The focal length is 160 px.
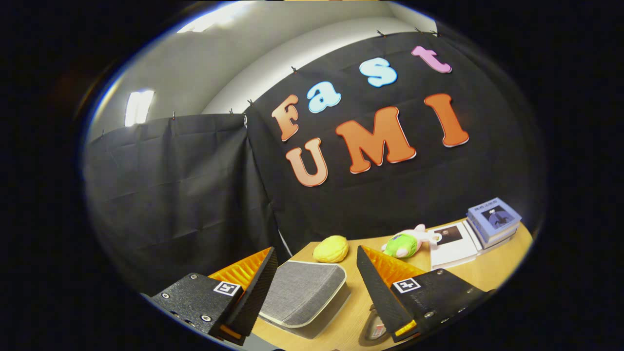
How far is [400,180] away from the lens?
2.312ft

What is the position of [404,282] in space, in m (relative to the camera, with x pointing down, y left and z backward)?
(0.070, -0.054, -0.067)

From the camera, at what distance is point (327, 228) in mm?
1005

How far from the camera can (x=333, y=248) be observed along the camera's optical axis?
610 millimetres

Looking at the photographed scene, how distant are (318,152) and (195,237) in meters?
0.96

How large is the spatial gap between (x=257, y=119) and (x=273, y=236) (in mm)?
1086

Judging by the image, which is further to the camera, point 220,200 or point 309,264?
point 220,200

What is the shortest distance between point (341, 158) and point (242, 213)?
2.587 ft

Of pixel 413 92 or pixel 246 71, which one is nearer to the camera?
pixel 413 92

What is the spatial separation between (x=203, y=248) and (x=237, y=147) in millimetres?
889

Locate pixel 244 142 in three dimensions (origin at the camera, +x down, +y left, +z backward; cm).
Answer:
(-37.5, 59.6, -119.7)

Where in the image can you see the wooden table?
[492, 273]

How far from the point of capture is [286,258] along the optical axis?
113.6 centimetres

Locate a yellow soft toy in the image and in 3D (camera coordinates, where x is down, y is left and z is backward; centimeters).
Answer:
(331, 248), at (32.0, -6.2, -61.2)

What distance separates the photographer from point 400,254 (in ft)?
1.34

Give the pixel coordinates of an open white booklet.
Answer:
(453,246)

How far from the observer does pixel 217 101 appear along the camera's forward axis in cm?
175.3

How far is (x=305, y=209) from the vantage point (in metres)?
1.08

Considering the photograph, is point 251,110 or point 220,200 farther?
point 251,110

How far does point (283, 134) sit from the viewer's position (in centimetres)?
107.5

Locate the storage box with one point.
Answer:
[302,292]
